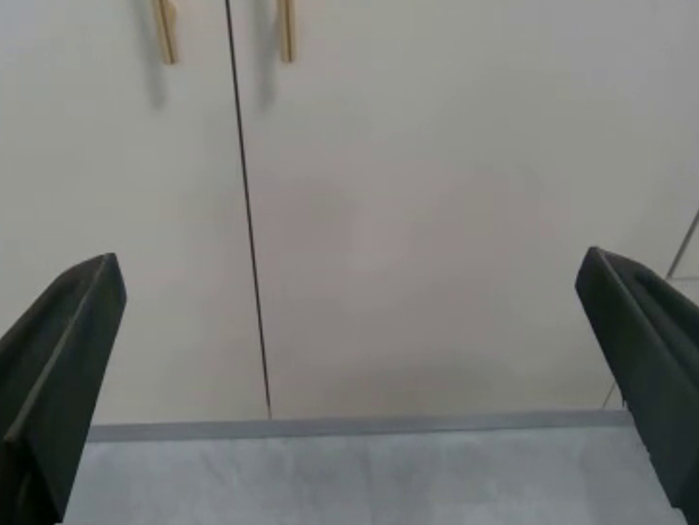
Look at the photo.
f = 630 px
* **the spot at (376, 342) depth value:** 63.2 cm
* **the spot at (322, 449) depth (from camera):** 79.3 cm
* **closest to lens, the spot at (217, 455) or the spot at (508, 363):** the spot at (508, 363)
